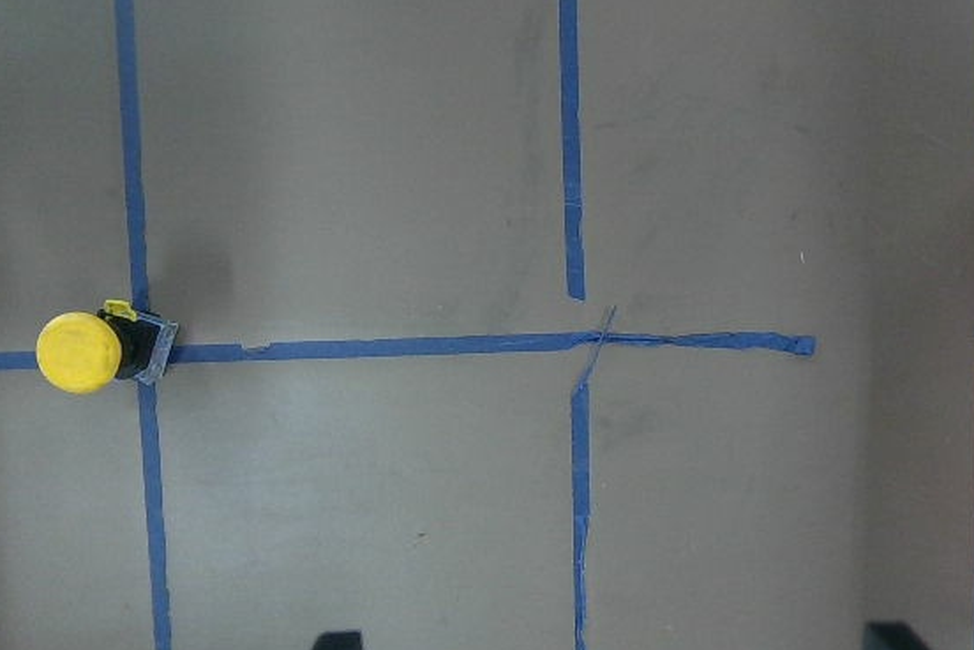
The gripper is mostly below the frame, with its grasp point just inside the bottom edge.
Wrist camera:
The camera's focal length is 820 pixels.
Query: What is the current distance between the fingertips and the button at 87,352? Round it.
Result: 13 inches
